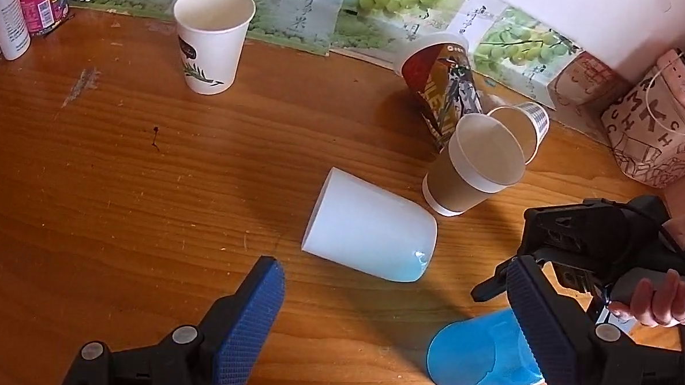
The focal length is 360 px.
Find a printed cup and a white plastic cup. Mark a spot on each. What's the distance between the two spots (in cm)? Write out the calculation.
Printed cup: at (482, 161), depth ≈ 27.8 cm
White plastic cup: at (367, 229), depth ≈ 23.9 cm
Gap in the image plane ≈ 10.1 cm
Depth gap = 27.8 − 23.9 = 3.9 cm
Distance = √(gap in the image plane² + depth gap²) = √(10.1² + 3.9²) = 10.8 cm
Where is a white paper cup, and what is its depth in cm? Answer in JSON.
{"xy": [213, 18], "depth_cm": 28.1}
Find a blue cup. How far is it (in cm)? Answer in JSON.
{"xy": [479, 354], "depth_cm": 20.6}
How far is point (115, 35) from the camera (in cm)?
28.5
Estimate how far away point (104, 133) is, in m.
0.235
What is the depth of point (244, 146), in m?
0.291
